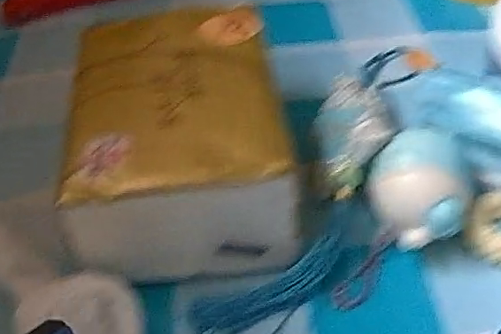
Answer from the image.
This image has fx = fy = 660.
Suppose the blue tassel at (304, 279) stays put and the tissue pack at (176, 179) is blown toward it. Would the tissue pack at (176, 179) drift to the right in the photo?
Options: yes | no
yes
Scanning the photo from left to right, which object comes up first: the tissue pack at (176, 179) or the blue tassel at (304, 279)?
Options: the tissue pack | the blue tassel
the tissue pack
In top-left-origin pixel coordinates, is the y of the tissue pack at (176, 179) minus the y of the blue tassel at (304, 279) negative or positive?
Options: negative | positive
negative
